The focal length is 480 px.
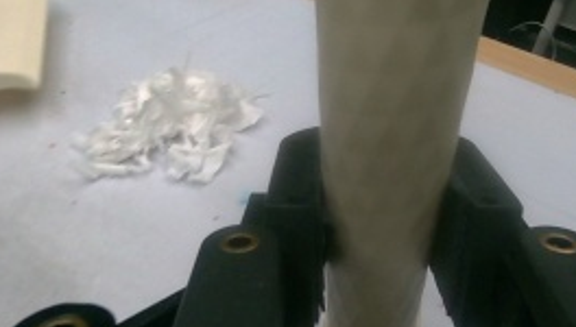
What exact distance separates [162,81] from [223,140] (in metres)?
0.065

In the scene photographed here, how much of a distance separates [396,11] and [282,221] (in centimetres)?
3.8

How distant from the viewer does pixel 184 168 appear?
0.317 metres

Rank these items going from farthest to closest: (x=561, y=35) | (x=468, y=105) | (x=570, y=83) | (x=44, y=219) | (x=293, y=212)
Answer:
(x=561, y=35) → (x=570, y=83) → (x=468, y=105) → (x=44, y=219) → (x=293, y=212)

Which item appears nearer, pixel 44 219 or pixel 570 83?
pixel 44 219

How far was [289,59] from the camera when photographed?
1.389 ft

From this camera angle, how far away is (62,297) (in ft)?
0.809

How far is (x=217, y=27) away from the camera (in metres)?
0.465

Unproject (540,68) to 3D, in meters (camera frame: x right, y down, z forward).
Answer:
(0.262, -0.098, 0.465)

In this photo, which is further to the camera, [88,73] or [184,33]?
[184,33]

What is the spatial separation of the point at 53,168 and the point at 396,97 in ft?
0.971

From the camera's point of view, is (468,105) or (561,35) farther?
(561,35)

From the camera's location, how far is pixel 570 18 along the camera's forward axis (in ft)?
4.747

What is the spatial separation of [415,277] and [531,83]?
1.235 ft

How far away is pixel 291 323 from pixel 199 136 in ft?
0.878

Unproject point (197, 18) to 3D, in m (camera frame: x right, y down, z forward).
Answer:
(-0.088, -0.143, 0.476)

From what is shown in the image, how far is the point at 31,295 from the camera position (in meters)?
0.247

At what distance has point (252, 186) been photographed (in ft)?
1.001

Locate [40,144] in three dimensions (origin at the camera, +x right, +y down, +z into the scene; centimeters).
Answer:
(-16.3, -1.2, 33.1)

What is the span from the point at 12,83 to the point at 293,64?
21.3cm

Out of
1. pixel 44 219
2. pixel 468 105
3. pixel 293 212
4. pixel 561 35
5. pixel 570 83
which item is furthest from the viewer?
pixel 561 35

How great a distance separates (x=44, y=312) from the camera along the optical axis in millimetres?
66

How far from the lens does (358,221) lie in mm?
86
